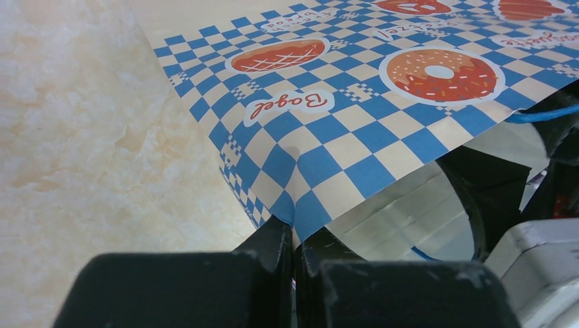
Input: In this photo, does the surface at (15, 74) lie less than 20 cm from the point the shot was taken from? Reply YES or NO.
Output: NO.
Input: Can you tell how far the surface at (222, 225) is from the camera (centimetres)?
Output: 41.5 cm.
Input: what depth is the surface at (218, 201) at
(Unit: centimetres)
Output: 41.0 cm.
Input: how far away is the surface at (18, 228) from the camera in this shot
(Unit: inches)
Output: 14.0 in.
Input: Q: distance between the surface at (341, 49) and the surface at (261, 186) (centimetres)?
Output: 9.7 cm.
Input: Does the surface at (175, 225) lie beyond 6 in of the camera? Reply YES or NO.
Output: YES.
